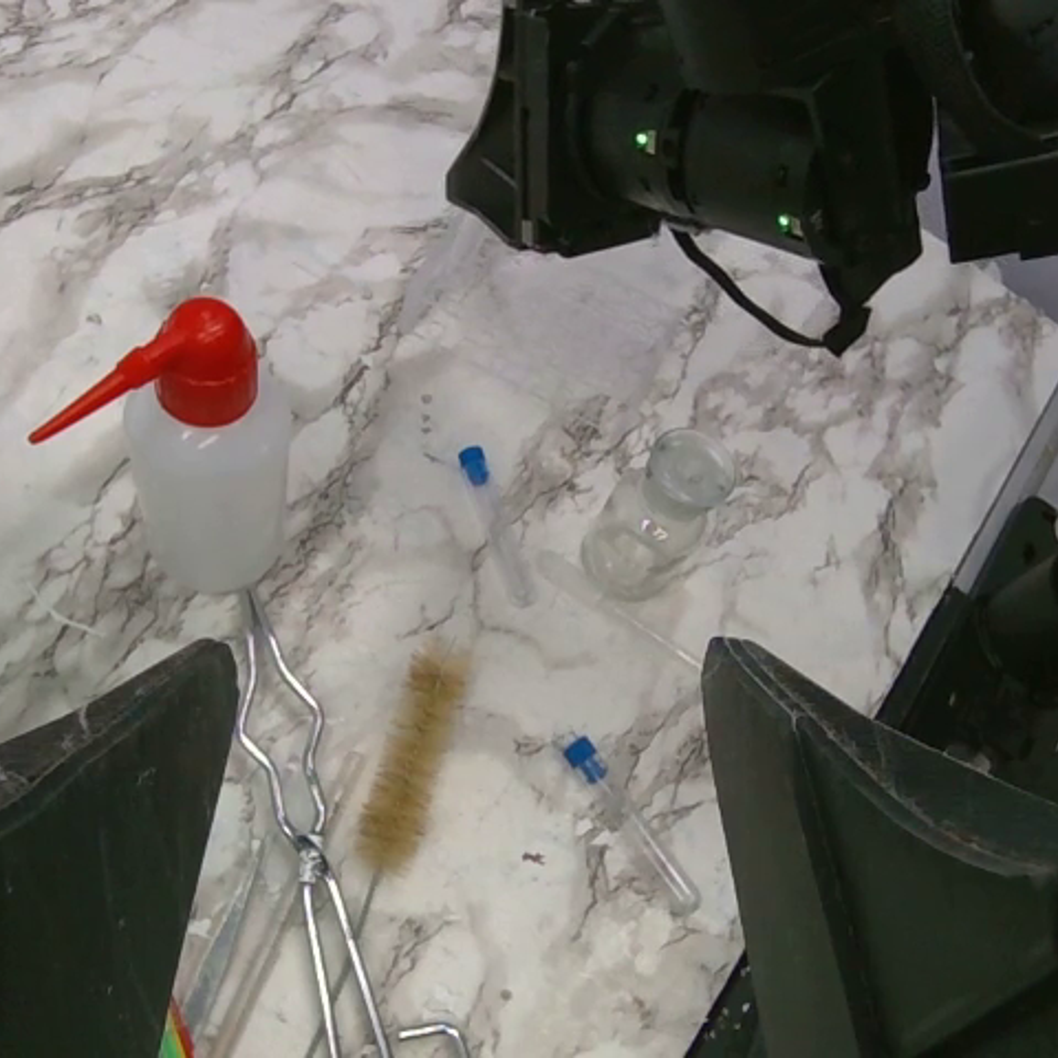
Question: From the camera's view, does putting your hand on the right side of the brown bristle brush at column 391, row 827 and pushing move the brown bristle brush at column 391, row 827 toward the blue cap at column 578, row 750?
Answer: no

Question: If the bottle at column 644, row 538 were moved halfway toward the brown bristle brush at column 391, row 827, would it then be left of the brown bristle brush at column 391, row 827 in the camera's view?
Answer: no

